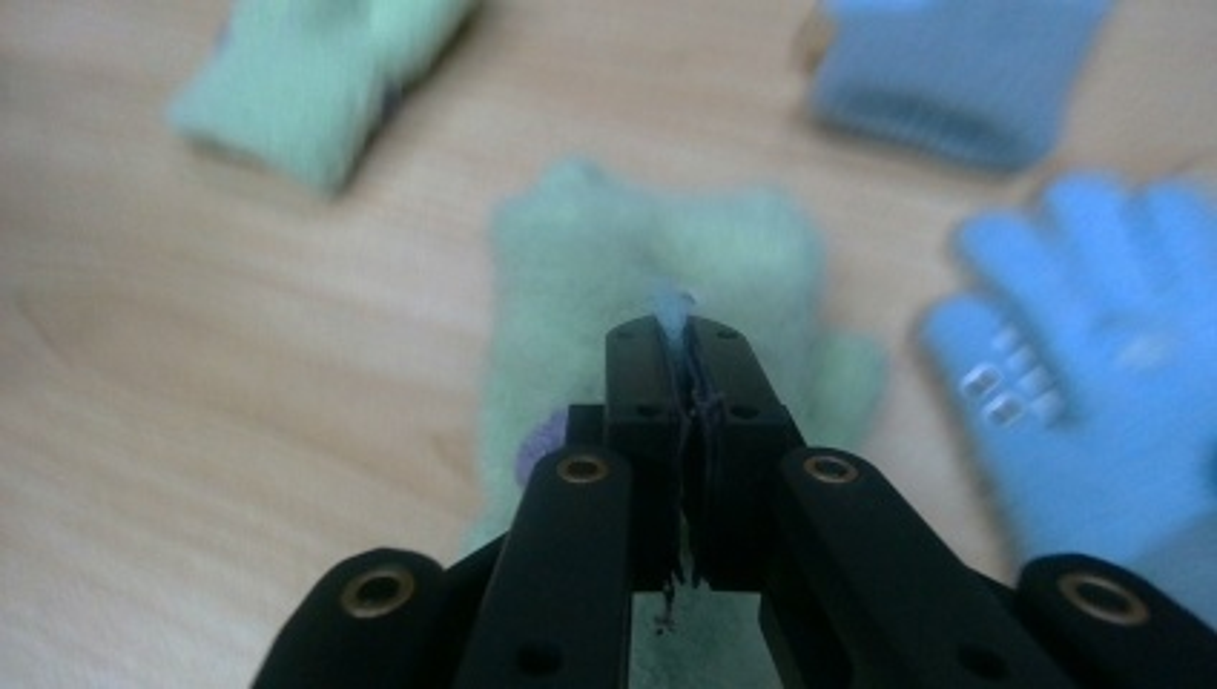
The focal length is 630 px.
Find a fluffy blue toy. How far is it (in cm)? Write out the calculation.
Location: (948, 73)
Endpoints: (816, 84), (1072, 84)
Size in pixels = 1072 - 816 = 256 px
True size: about 6.5 cm
Distance = focal length * true size / size in pixels = 630 * 6.5 / 256 = 16.0 cm
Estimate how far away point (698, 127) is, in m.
0.175
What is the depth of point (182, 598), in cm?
12.9
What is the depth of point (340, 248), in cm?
16.6
